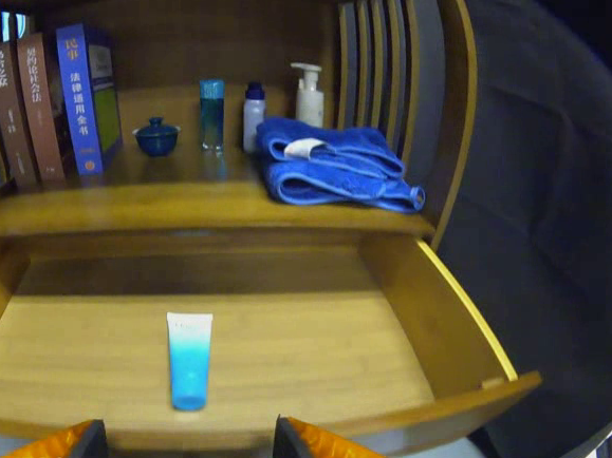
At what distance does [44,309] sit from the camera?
13.08 inches

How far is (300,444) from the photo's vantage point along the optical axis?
109mm

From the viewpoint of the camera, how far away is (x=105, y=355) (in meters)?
0.30

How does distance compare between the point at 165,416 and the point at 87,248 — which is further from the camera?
the point at 87,248

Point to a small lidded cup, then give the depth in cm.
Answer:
(154, 136), 48.9 cm

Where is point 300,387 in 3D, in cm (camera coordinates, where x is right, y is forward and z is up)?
(0.4, 31.8, -18.1)

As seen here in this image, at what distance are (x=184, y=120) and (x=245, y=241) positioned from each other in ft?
1.02

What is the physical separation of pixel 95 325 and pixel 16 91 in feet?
1.30

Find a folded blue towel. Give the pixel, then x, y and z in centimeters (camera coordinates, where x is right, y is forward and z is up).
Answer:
(332, 178), at (3.3, 40.6, 6.7)

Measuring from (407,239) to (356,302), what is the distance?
0.388 feet

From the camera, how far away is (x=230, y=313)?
39.5 cm

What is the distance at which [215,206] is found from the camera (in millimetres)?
377

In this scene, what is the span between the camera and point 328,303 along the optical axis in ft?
1.47

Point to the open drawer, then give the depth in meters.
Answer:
[394, 362], 0.375 meters

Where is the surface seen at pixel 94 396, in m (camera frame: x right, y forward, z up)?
(-0.197, 0.250, -0.185)

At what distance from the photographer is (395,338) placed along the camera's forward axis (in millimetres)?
411

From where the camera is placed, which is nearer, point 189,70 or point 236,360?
point 236,360

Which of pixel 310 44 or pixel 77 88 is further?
pixel 310 44

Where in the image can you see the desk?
[161,197]

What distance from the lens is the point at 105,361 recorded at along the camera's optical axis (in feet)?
0.96

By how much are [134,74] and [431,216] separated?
0.56 meters
